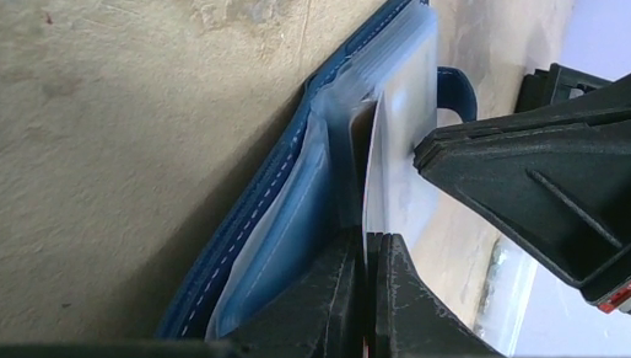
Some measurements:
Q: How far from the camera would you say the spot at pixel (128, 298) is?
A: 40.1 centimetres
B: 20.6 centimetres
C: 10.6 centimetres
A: C
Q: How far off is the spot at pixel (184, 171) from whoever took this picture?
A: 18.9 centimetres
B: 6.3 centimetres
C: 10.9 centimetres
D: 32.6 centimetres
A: C
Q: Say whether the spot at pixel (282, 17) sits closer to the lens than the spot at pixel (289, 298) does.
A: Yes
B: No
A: B
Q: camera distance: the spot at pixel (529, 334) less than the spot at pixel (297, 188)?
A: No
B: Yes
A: A
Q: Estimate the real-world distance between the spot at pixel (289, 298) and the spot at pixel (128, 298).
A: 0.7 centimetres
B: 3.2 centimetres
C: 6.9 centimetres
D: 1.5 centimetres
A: B
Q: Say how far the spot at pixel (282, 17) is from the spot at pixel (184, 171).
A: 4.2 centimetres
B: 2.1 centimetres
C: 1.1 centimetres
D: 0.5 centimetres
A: A
